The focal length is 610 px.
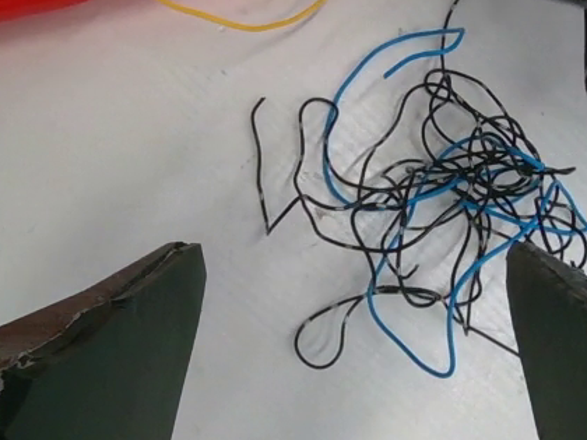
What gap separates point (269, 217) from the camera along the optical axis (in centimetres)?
25.1

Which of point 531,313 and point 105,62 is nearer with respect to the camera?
point 531,313

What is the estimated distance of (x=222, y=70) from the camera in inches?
9.92

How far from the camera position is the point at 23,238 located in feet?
0.81

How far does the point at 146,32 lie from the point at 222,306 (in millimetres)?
117

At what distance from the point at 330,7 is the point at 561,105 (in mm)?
112

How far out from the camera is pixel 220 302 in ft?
0.82

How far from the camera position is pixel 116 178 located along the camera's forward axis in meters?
0.25

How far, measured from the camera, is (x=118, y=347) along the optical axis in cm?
10.3

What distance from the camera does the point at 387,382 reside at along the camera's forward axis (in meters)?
0.25

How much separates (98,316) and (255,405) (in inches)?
6.44

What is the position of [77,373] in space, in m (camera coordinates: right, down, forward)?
(-0.030, 0.021, 0.089)

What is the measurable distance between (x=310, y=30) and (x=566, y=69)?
0.383 ft

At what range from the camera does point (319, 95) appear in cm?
25.3

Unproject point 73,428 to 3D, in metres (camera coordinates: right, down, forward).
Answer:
(-0.030, 0.029, 0.089)

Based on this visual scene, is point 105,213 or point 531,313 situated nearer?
point 531,313

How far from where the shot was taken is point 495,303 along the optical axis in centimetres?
25.5

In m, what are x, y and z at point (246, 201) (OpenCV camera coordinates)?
(-0.019, -0.007, 0.251)

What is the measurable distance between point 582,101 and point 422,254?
0.10 meters

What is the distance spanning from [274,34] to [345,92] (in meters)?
0.04
